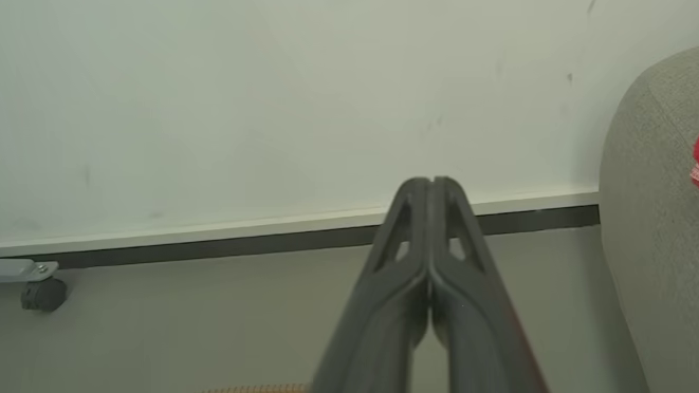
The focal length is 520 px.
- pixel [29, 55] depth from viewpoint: 77.5 cm
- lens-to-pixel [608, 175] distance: 49.8 cm
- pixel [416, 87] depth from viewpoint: 66.6 cm
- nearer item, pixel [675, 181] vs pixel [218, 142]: Pixel [675, 181]
